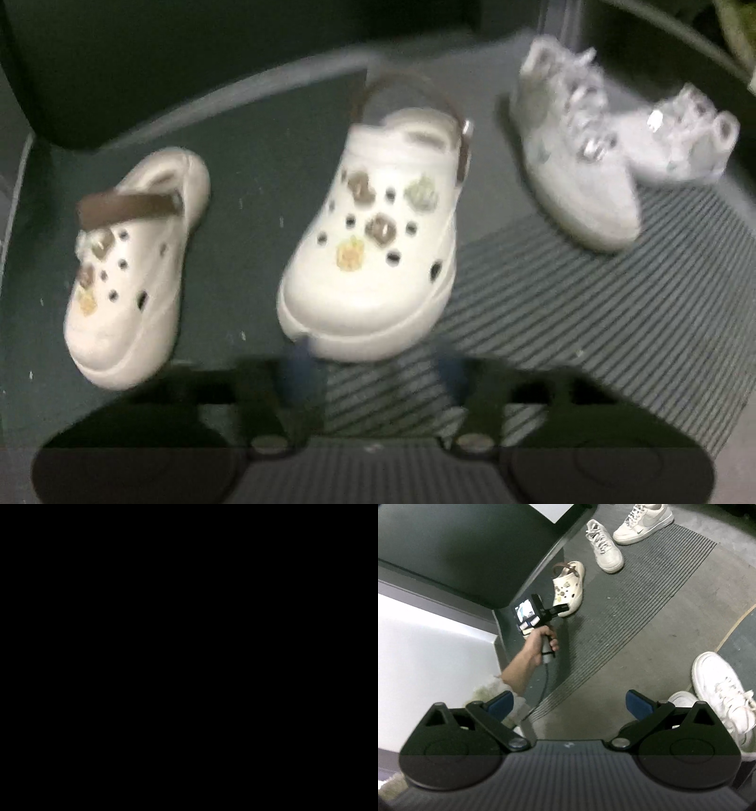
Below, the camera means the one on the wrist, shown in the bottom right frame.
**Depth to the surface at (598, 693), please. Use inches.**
Approx. 19.3 in.

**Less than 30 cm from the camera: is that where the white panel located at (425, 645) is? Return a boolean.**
False

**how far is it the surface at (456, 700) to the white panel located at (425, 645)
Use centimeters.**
Approx. 30.2 cm.

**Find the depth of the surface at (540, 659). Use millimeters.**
Approx. 438 mm.

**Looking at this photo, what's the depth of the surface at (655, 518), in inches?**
Approx. 14.6 in.

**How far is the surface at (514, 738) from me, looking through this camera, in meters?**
Approx. 0.061 m.

